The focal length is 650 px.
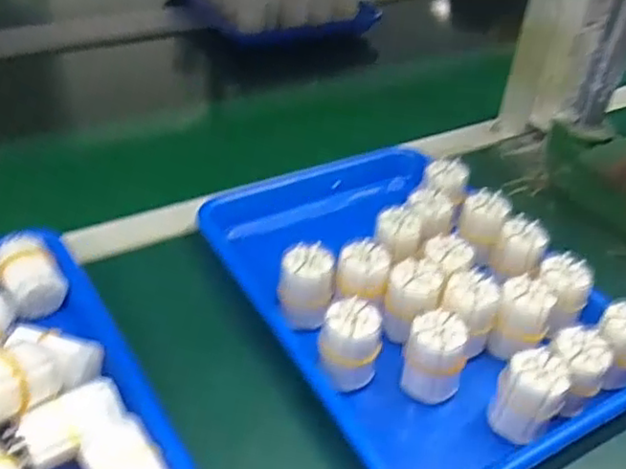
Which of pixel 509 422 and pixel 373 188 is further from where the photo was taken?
pixel 373 188

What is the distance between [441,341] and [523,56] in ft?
1.408

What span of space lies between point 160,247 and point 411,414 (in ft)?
0.791

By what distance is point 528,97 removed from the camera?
735 mm

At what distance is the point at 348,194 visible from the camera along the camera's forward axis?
0.639m

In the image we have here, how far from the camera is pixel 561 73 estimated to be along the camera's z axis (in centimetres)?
69.5

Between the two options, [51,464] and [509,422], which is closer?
[51,464]

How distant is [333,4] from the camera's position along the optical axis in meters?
0.952

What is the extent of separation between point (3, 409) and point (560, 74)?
61.1cm

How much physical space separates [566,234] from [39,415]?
0.530 meters

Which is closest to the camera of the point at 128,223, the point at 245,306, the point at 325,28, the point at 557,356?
the point at 557,356

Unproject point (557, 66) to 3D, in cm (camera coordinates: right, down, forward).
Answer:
(26.1, -17.9, 69.6)

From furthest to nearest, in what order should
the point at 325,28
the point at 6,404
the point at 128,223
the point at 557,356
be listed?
the point at 325,28, the point at 128,223, the point at 557,356, the point at 6,404

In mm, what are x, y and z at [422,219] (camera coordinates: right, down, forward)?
(88, -12, 526)

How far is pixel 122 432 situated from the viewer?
38.2 centimetres

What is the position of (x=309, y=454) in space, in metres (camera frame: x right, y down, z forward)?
(-0.002, 0.144, 0.428)

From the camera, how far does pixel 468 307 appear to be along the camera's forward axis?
1.489 feet

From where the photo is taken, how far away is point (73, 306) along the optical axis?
0.488m

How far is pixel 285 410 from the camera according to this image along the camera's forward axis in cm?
43.7

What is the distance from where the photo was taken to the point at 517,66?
0.735 meters

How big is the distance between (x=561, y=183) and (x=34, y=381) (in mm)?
537

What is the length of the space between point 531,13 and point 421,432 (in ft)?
1.538

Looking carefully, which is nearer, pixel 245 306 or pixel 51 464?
pixel 51 464
